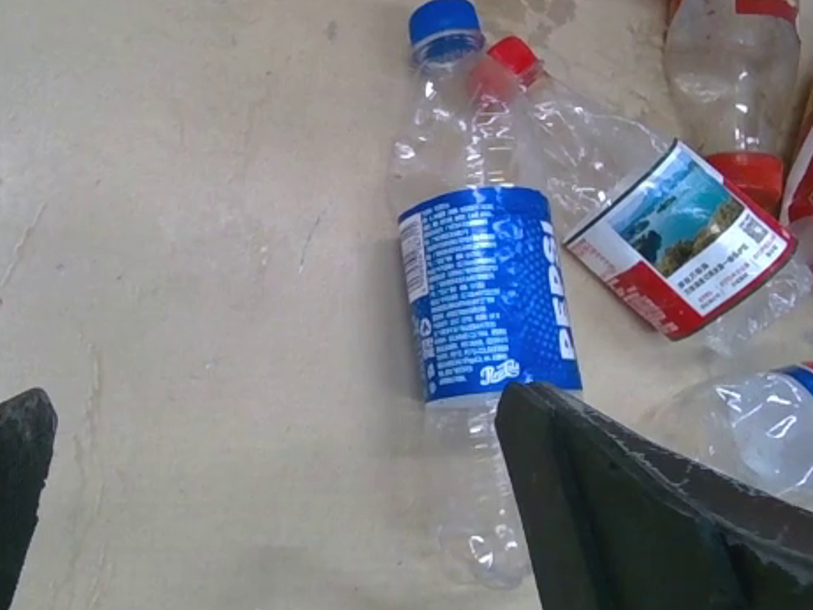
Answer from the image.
Q1. If the Pepsi bottle at column 808, row 428 were shoved straight away from the cap at column 446, row 14, which way would it slide in the camera's view, right or left?
A) left
B) right
A1. B

Q2. Placing cropped thumbnails of the Pepsi bottle at column 808, row 428 and the cap at column 446, row 14 side by side in their original left-to-right order, which would be at the right end, the Pepsi bottle at column 808, row 428 or the cap at column 446, row 14?
A) the Pepsi bottle
B) the cap
A2. A

